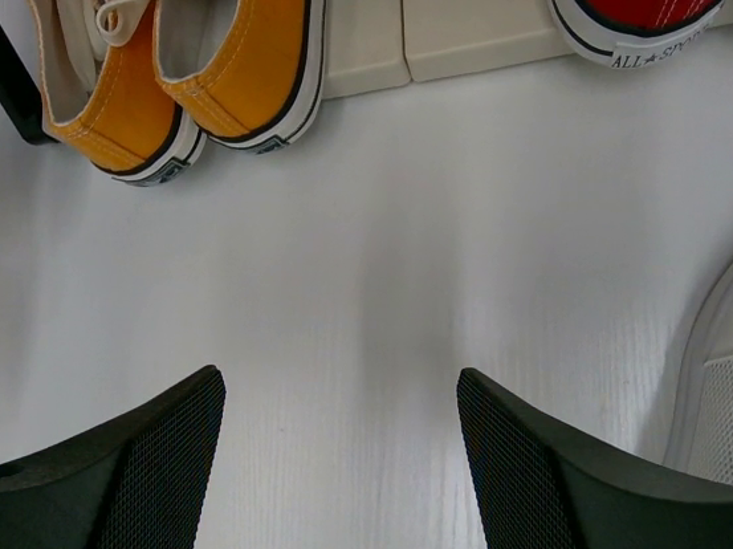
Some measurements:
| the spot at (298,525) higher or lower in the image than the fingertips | Lower. |
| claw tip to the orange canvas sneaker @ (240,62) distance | 14.6 cm. |
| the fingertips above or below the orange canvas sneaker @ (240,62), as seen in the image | Below. |
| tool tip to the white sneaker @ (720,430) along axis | 1.1 cm. |
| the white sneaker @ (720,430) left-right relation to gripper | Right. |
